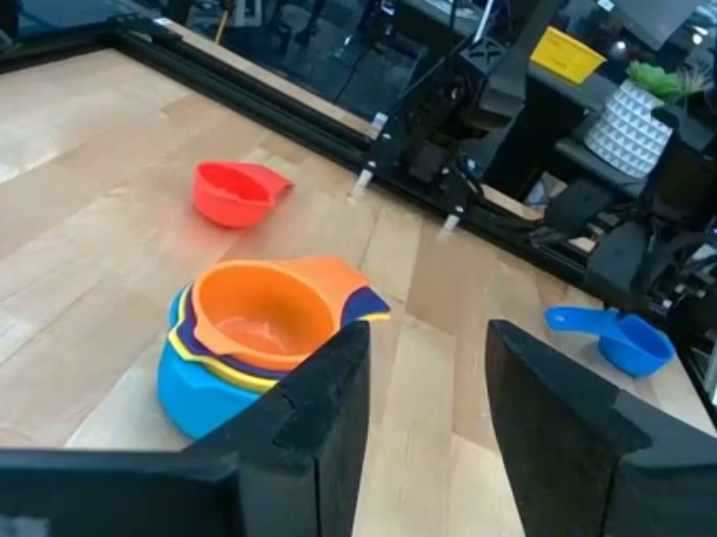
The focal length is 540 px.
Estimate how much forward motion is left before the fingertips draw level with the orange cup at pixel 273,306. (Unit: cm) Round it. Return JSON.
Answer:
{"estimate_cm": 17}
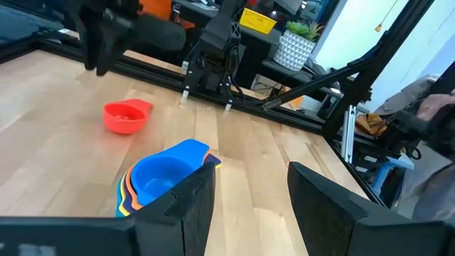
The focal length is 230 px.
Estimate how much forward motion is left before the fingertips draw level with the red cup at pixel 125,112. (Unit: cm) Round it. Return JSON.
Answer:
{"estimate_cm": 26}
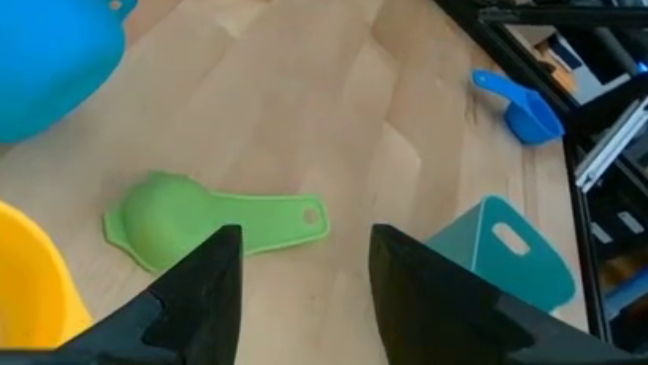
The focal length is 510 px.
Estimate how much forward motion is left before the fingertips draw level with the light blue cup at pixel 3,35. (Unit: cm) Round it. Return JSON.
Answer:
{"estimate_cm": 10}
